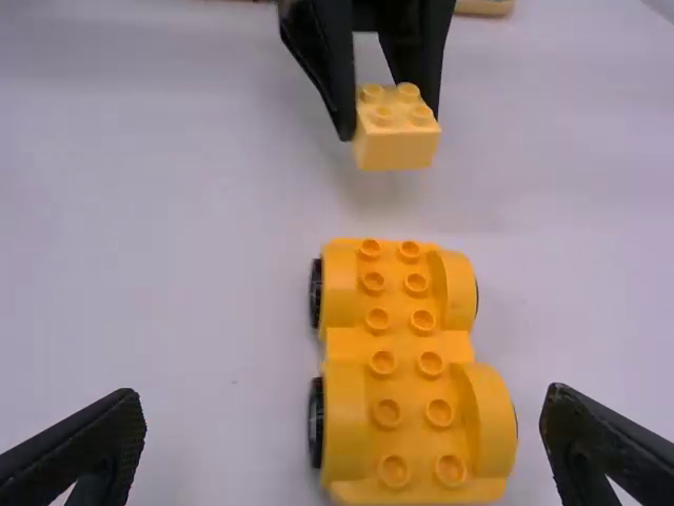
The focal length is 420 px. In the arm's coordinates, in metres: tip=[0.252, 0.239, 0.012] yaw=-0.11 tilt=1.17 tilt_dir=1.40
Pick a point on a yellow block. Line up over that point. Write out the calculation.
Yellow block: at (396, 137)
Going straight down, the gripper lands at: (329, 443)
Gap right in the picture ≈ 0.023 m
Gap up in the picture ≈ 0.111 m
Picture right, in the arm's axes = (cos(yaw), sin(yaw)) = (cos(-0.11), sin(-0.11)) = (0.994, -0.110)
Picture up, in the arm's axes = (-sin(yaw), cos(yaw)) = (0.110, 0.994)
Move = gap right × picture right + gap up × picture up = 0.023 × (0.994, -0.110) + 0.111 × (0.110, 0.994) = (0.035, 0.108) m
Target = tip + move = (0.252, 0.239) + (0.035, 0.108) = (0.287, 0.347) m
Length of the move = √(0.035² + 0.108²) = 0.114 m
Lined up to begin with (within 0.02 m)? 0.114 ≥ 0.02, so no
